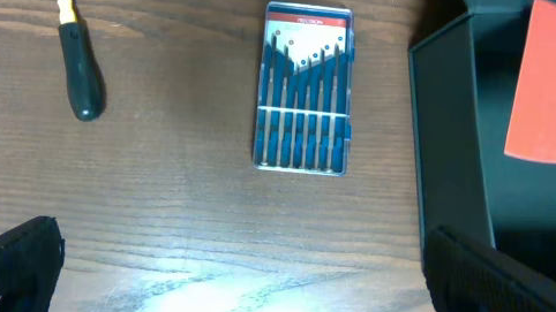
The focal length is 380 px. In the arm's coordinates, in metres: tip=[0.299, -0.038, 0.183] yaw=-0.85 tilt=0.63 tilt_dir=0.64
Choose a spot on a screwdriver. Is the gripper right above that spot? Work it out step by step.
Screwdriver: at (83, 73)
Spot straight below the gripper: (229, 196)
Error right in the picture ≈ -0.110 m
Error up in the picture ≈ 0.089 m
Picture right, in the arm's axes = (cos(yaw), sin(yaw)) = (cos(-0.85), sin(-0.85)) = (0.660, -0.751)
Picture up, in the arm's axes = (-sin(yaw), cos(yaw)) = (0.751, 0.660)
Move = error right × picture right + error up × picture up = -0.110 × (0.660, -0.751) + 0.089 × (0.751, 0.660) = (-0.006, 0.141) m
Goal = tip + move = (0.299, -0.038) + (-0.006, 0.141) = (0.293, 0.103) m
Length of the move = √((-0.006)² + 0.141²) = 0.141 m
Lined up (within 0.02 m)? 0.141 ≥ 0.02, so no
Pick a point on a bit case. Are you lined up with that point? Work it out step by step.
Bit case: at (308, 51)
Spot straight below the gripper: (229, 196)
Error right in the picture ≈ 0.061 m
Error up in the picture ≈ 0.115 m
Picture right, in the arm's axes = (cos(yaw), sin(yaw)) = (cos(-0.85), sin(-0.85)) = (0.660, -0.751)
Picture up, in the arm's axes = (-sin(yaw), cos(yaw)) = (0.751, 0.660)
Move = error right × picture right + error up × picture up = 0.061 × (0.660, -0.751) + 0.115 × (0.751, 0.660) = (0.127, 0.030) m
Goal = tip + move = (0.299, -0.038) + (0.127, 0.030) = (0.426, -0.008) m
Length of the move = √(0.127² + 0.030²) = 0.130 m
Lined up (within 0.02 m)? 0.130 ≥ 0.02, so no
